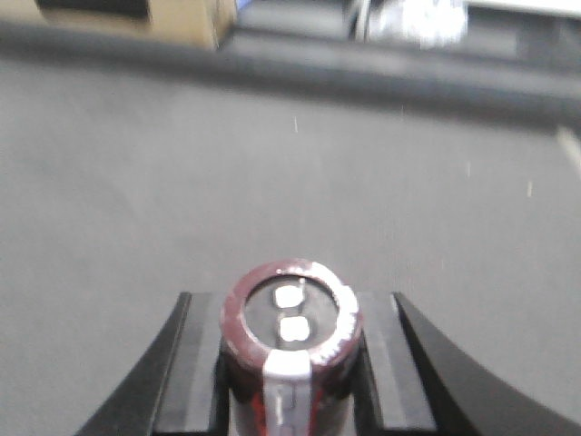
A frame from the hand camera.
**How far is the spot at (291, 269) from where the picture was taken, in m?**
0.103

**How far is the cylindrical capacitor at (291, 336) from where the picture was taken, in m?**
0.090

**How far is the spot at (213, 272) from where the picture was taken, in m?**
0.539

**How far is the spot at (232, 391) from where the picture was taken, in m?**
0.091

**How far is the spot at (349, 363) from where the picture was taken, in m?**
0.090

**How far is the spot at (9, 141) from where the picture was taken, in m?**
0.735

